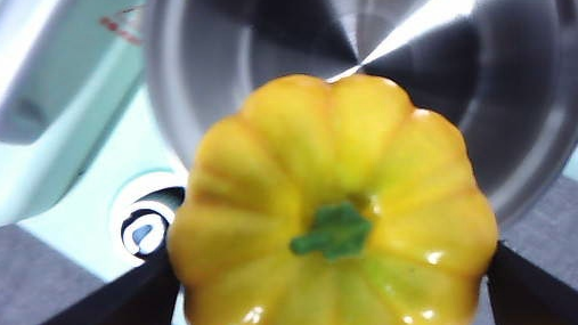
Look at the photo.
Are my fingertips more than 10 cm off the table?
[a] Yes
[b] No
a
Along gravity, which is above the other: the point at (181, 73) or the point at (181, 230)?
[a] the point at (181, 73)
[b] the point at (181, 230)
b
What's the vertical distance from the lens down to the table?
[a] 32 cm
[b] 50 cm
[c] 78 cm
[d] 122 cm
a
